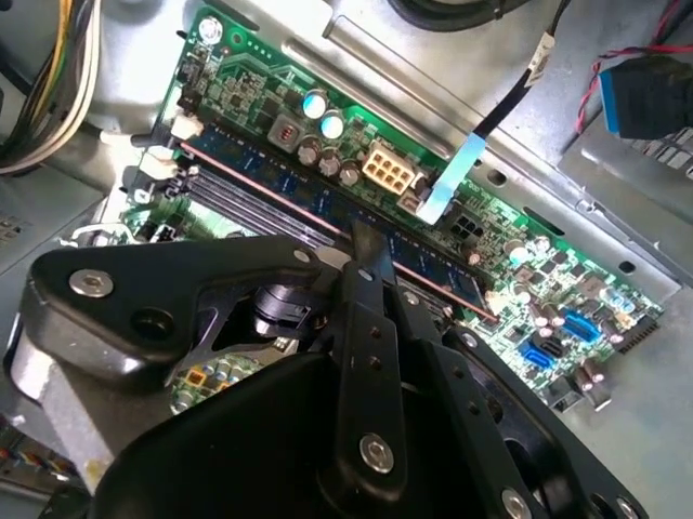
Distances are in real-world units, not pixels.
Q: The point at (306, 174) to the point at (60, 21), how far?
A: 10.1 cm.
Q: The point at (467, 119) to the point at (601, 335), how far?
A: 13.2 cm.
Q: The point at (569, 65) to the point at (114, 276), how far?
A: 17.5 cm.
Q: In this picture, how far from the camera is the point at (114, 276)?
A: 7.4 cm.
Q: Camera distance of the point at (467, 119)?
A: 17.6 cm.
